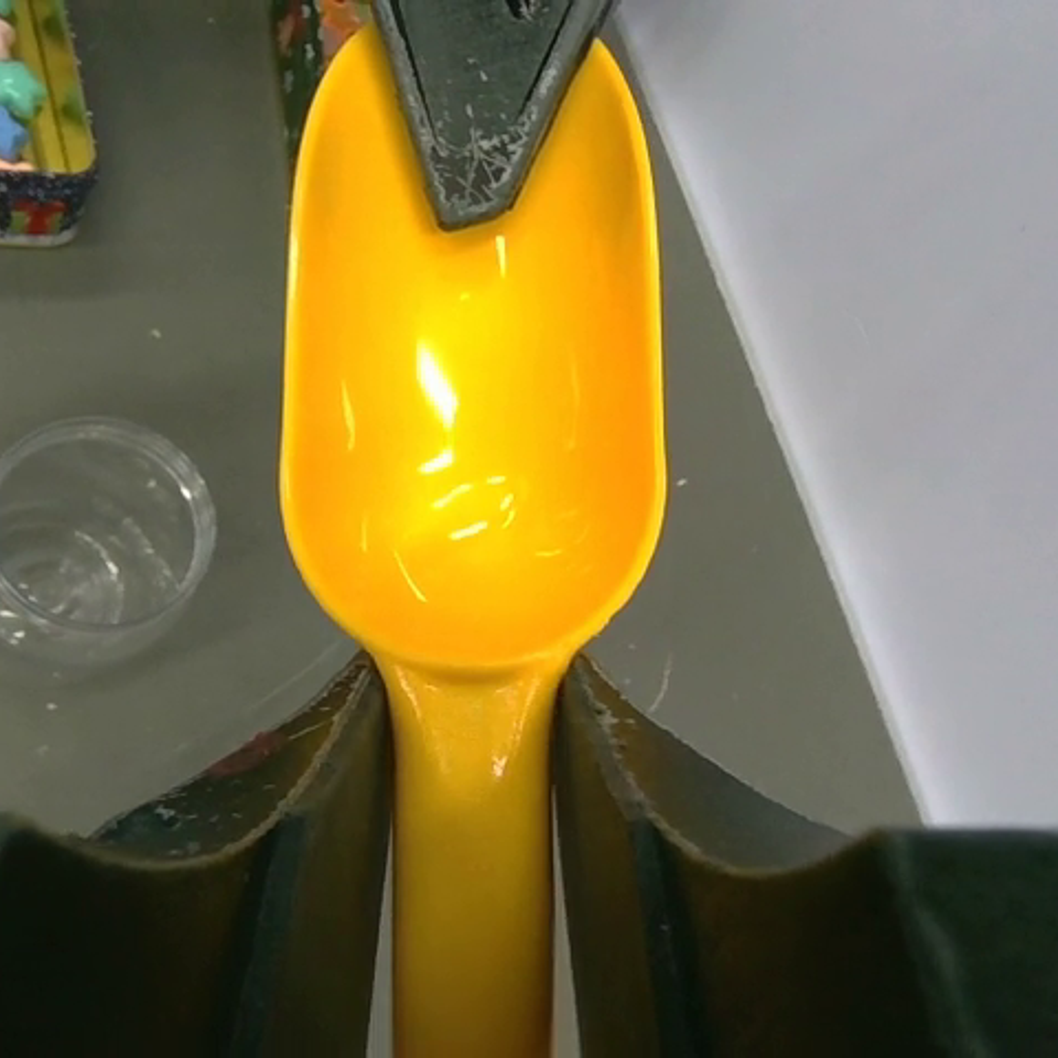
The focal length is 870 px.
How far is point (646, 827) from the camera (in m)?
0.071
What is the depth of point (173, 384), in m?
0.391
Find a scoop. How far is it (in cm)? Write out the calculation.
Pixel: (474, 474)
Edges: (289, 543), (653, 543)
Size in the image = 653 - 289 = 364 px
Physical size ≈ 5.3 cm
Depth = focal length * physical size / size in the image = 870 * 5.3 / 364 = 12.7 cm
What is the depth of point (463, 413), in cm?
14.4
